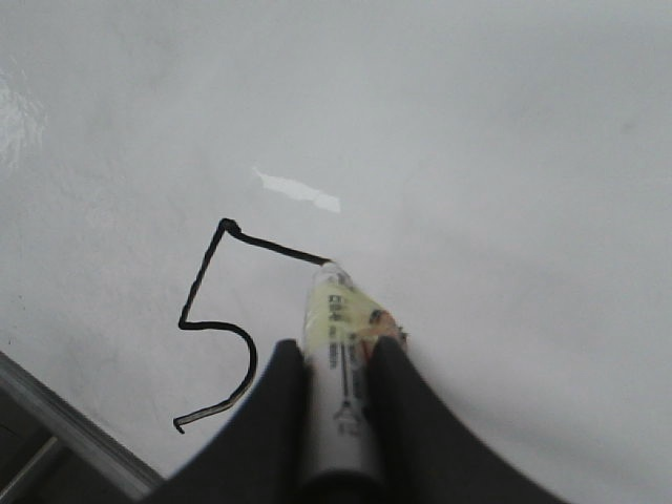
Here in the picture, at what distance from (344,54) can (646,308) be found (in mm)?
132

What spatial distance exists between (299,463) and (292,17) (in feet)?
0.565

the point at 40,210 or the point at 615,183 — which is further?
the point at 40,210

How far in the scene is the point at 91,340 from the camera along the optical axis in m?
0.277

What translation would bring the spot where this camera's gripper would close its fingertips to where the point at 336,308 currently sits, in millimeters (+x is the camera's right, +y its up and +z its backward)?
(-2, 13, -26)

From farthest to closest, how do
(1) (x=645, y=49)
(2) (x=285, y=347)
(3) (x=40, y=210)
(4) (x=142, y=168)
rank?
(3) (x=40, y=210), (4) (x=142, y=168), (1) (x=645, y=49), (2) (x=285, y=347)

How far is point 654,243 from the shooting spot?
0.490 ft

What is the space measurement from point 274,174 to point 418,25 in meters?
0.080

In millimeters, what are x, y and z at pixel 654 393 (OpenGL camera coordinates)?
(92, -45, -152)

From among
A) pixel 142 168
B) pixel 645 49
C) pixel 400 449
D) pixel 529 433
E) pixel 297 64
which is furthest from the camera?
pixel 142 168

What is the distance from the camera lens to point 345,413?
0.092 meters

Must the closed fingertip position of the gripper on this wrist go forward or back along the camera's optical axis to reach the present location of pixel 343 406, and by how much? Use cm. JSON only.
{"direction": "back", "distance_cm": 2.3}

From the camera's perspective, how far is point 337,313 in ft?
0.454

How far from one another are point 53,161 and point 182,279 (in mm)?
111

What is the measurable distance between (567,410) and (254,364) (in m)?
0.125

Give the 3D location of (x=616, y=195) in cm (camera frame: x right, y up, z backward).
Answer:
(8.2, 1.3, -15.3)

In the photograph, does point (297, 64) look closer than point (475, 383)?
No

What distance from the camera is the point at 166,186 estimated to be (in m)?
0.244

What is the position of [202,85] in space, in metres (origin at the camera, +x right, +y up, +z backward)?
(-0.061, 0.069, -0.229)

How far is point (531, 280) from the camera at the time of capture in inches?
6.56

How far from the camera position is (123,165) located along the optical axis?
257 millimetres

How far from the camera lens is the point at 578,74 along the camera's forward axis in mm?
156

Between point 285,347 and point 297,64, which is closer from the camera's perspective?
point 285,347

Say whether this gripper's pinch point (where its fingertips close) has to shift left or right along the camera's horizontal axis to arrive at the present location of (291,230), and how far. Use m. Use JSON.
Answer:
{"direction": "left", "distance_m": 0.021}

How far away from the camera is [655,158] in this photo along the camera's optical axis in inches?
5.82

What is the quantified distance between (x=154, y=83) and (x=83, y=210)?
0.081m

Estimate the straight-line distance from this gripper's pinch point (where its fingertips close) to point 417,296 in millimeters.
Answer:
75
